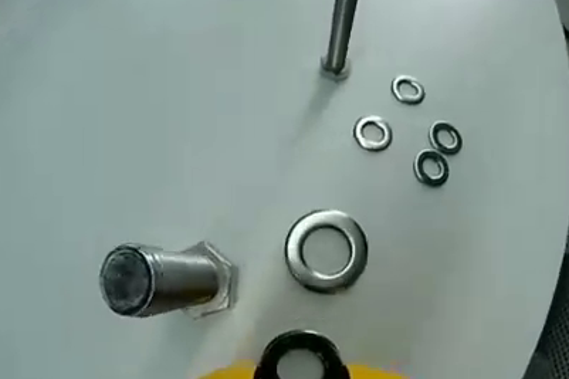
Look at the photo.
How broad is the larger silver washer @ (335, 220)?
Answer:
36 millimeters
What distance separates the slim steel bolt @ (335, 64) from the camera?
Answer:
136 millimeters
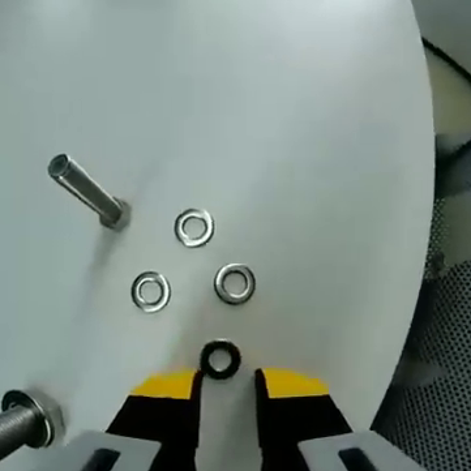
How broad is the washer @ (230, 269)?
Answer:
20 millimeters
What distance separates the washer @ (230, 269) from the camera?
Answer:
134 millimeters
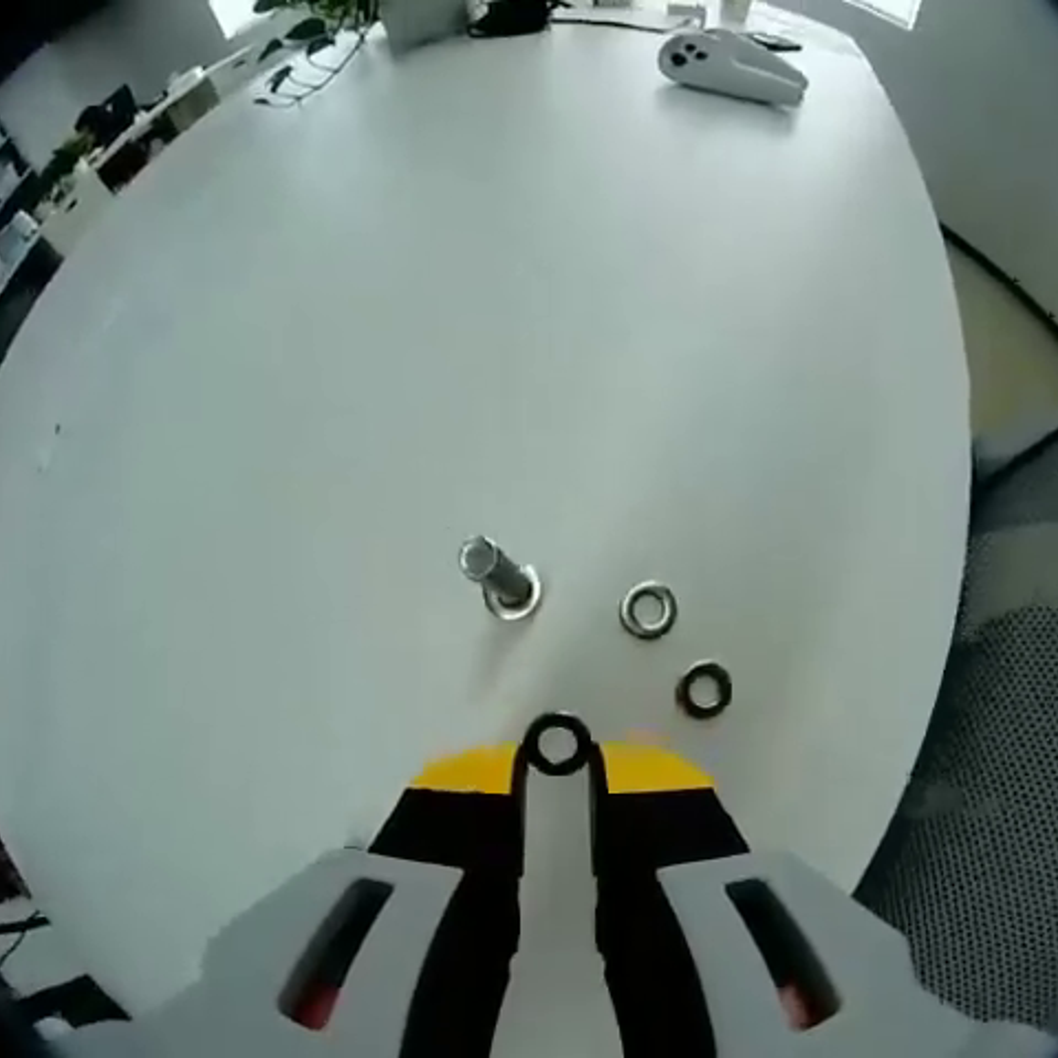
How broad is the silver washer @ (649, 629)?
Answer:
19 millimeters
What distance separates the silver washer @ (649, 629) from the camera?
Answer:
154 millimeters
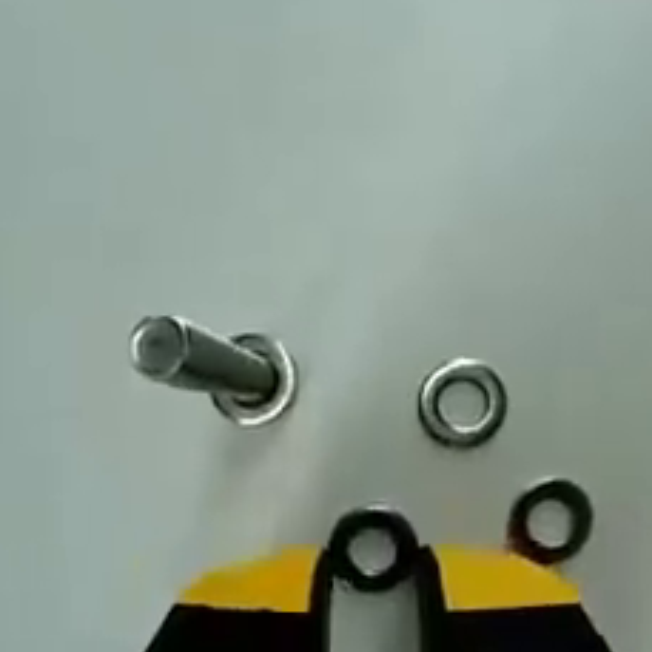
What distance separates the silver washer @ (462, 371) from the camera?
Answer:
134 millimeters
